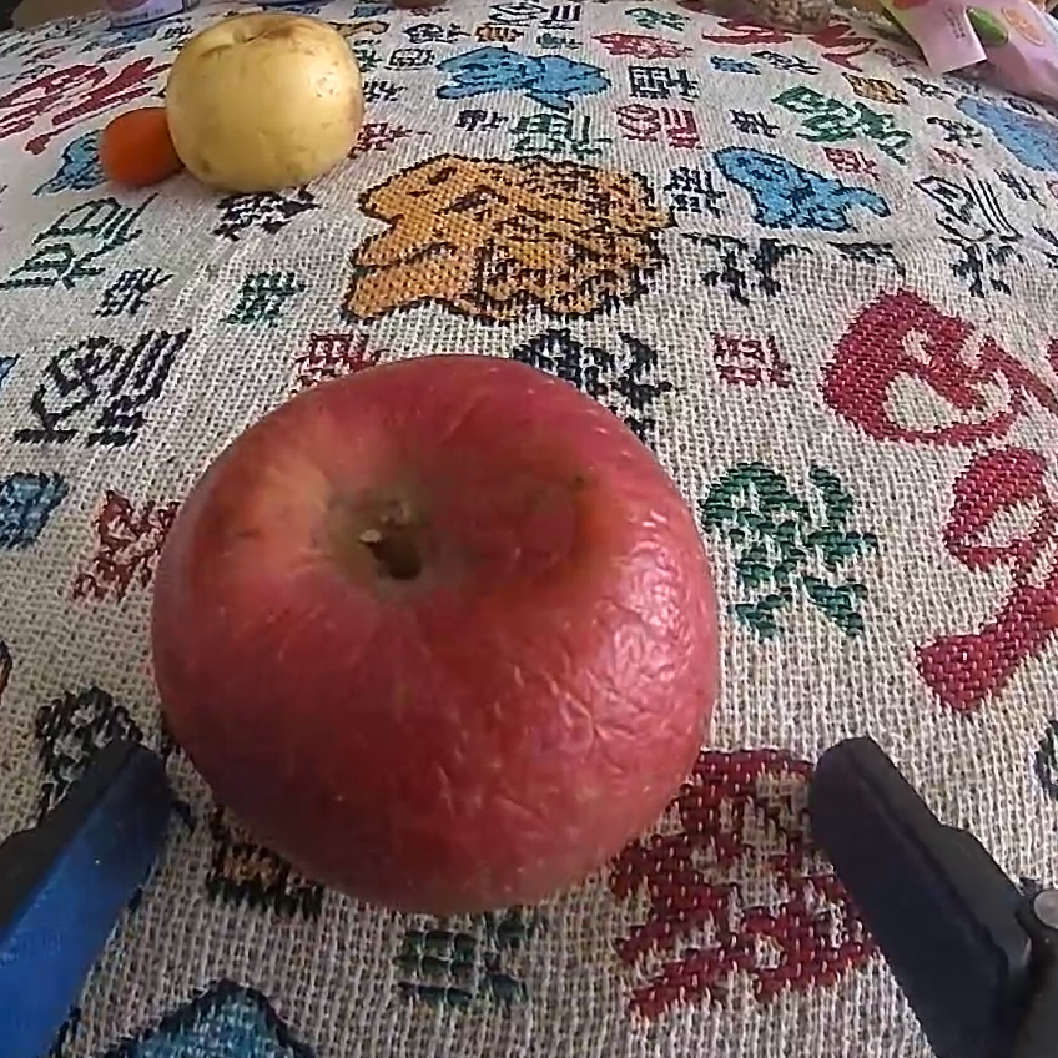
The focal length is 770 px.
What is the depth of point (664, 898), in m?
0.10
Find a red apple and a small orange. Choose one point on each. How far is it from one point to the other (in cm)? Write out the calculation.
Red apple: pixel (434, 600), depth ≈ 7.6 cm
Small orange: pixel (136, 149), depth ≈ 22.0 cm
Offset across the image ≈ 17.7 cm
Depth offset = 22.0 - 7.6 = 14.4 cm
Straight-line distance = √(offset across the image² + depth offset²) = √(17.7² + 14.4²) = 22.8 cm
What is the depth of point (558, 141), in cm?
23.7
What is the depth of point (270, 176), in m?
0.21
